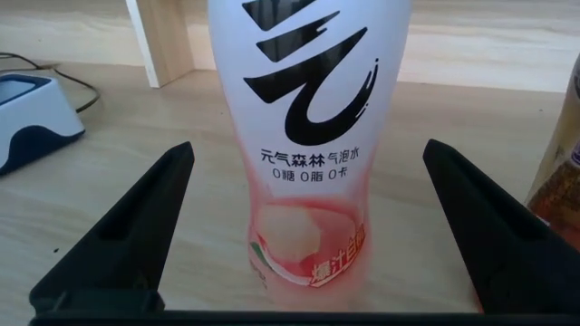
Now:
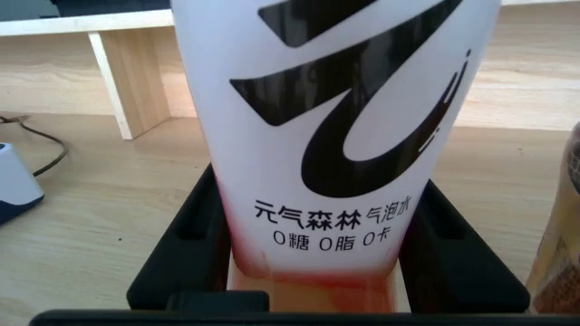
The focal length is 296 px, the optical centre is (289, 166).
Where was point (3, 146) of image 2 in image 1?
[49, 81]
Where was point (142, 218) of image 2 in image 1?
hidden
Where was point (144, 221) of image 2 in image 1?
hidden
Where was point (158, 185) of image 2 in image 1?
[186, 127]
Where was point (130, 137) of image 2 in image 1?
[157, 85]
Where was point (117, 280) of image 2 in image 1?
hidden
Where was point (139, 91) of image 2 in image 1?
[166, 40]
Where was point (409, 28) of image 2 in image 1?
on the gripper
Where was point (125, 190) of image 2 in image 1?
[156, 130]
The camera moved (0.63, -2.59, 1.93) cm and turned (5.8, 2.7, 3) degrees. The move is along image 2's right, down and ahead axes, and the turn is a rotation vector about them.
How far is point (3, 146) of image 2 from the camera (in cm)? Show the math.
Same point in image 1: (49, 81)
Lens distortion: small
Without the rotation = (49, 81) rotated by (-5.8, -2.7, -3) degrees = (27, 123)
Shift in x = 27 - 3 = 24 px
Pixels from centre = 27 - 289 = -262 px
Depth = (focal length * move right - pixels from centre * move ahead) / shift = (296 * 0.63 - (-262) * 1.93) / 24 = (186.48 - (-505.66)) / 24 = 692.14 / 24 = 28.8 cm
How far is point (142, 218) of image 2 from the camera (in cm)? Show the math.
Same point in image 1: hidden, so can't triangulate
Depth by eye ~ 28.3 cm
